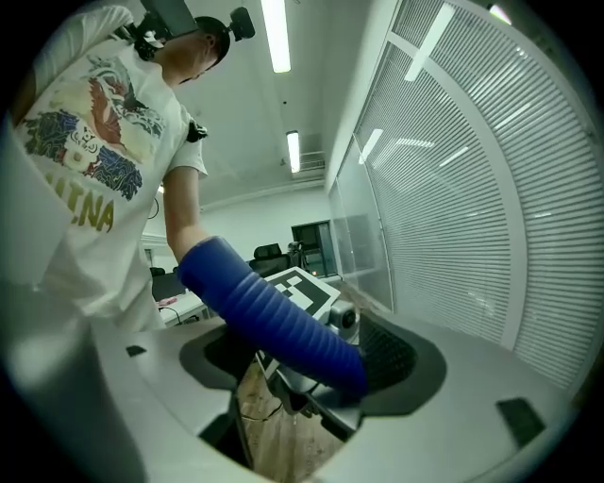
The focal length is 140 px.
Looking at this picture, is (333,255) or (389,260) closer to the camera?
(389,260)

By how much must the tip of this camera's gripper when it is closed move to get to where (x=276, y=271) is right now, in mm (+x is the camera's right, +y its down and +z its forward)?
(-348, 326, 1615)

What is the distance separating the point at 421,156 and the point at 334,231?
10.961 feet

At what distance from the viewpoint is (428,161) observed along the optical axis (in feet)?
2.305

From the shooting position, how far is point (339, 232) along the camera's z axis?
11.736 feet

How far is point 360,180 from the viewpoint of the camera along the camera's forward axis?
1808mm

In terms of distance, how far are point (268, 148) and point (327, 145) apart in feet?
4.770

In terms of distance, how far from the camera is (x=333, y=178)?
3.065 metres

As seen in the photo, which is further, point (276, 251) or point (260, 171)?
point (260, 171)

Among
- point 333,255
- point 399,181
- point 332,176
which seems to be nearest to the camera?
point 399,181

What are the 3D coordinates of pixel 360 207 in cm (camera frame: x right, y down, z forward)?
(82.0, -50.0, 200.4)

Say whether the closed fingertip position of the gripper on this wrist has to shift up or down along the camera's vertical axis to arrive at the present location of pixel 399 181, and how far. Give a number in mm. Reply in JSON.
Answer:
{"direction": "up", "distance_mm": 577}

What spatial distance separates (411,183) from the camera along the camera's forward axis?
36.68 inches

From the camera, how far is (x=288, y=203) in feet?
13.994

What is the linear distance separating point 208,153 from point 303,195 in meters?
2.814

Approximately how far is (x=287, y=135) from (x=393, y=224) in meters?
2.108

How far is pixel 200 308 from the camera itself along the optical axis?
93.8 centimetres

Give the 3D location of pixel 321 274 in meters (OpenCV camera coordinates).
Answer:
(0.509, 1.085, 4.531)

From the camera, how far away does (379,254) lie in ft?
5.555

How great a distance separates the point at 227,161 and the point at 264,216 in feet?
6.112

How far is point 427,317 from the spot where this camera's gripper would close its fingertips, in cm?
147.8

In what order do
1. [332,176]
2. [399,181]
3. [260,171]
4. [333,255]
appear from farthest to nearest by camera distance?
[333,255], [260,171], [332,176], [399,181]

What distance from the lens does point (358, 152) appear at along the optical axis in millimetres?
1664

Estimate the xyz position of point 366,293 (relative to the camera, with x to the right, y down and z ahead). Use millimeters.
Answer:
(1091, 954, 2351)

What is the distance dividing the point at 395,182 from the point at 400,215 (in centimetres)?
30.9

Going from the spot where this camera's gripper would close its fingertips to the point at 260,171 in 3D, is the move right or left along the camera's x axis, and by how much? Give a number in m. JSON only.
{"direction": "left", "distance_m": 1.305}

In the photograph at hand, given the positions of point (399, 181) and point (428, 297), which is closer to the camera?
point (428, 297)
